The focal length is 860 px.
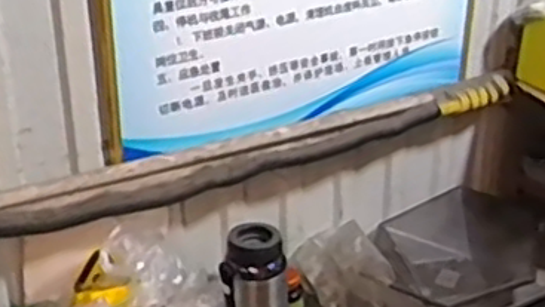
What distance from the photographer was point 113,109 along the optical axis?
105.8cm

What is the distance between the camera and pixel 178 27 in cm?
105.7

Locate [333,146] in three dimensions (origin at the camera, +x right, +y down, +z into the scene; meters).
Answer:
(0.086, -0.010, 1.218)

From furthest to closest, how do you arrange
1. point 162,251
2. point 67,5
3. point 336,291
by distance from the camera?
point 336,291 > point 162,251 > point 67,5

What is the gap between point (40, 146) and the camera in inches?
40.73

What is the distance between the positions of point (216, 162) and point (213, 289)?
0.17 meters

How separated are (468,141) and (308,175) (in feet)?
0.88

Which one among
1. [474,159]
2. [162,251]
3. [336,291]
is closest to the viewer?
[162,251]

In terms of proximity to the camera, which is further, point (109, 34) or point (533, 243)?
point (533, 243)

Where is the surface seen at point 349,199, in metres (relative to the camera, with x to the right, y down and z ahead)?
(0.116, 0.069, 1.303)

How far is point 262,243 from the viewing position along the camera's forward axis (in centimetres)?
103.9

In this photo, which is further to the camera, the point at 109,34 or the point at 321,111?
the point at 321,111

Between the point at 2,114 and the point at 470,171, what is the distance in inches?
28.27

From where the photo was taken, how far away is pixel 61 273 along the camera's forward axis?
1104 mm

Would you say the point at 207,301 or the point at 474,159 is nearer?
the point at 207,301

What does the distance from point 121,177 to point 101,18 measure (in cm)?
19.8

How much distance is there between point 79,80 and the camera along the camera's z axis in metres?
1.03

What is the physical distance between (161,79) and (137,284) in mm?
252

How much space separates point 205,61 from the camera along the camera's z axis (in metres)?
1.09

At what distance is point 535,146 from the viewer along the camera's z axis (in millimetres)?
1302

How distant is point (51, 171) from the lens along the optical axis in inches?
41.18

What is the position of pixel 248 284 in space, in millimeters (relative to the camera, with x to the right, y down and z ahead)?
(-29, 157, 1036)

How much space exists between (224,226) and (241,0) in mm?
320
